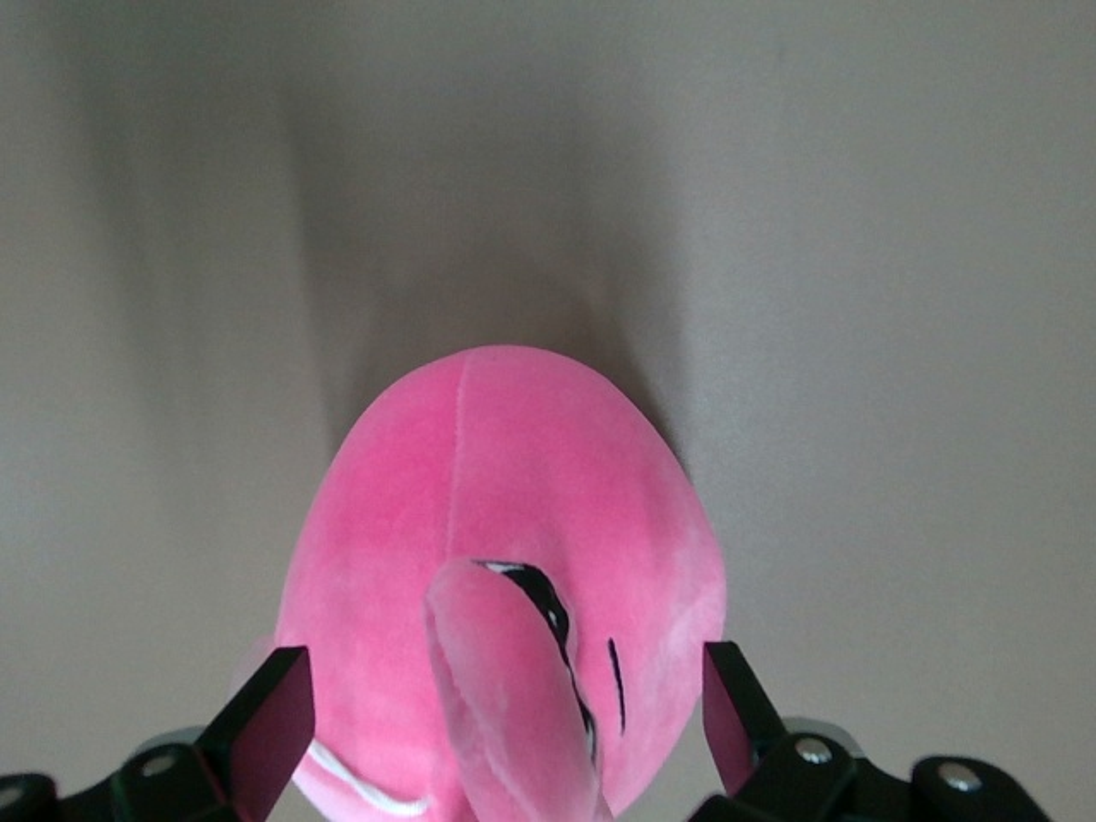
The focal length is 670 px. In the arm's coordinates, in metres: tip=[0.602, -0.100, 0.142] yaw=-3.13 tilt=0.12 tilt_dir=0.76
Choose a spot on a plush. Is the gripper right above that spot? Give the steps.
Plush: at (504, 595)
Going straight down, the gripper lands at: (508, 654)
Offset right in the picture ≈ 0.001 m
Offset up in the picture ≈ 0.022 m
Picture right, in the arm's axes = (cos(yaw), sin(yaw)) = (cos(-3.13), sin(-3.13)) = (-1.000, -0.012)
Picture up, in the arm's axes = (-sin(yaw), cos(yaw)) = (0.012, -1.000)
Move = offset right * picture right + offset up * picture up = 0.001 * (-1.000, -0.012) + 0.022 * (0.012, -1.000) = (-0.001, -0.022) m
New position = tip + move = (0.602, -0.100) + (-0.001, -0.022) = (0.601, -0.122) m
Length of the move = sqrt((-0.001)^2 + (-0.022)^2) = 0.022 m
Lined up (within 0.02 m)? 0.022 >= 0.02, so no
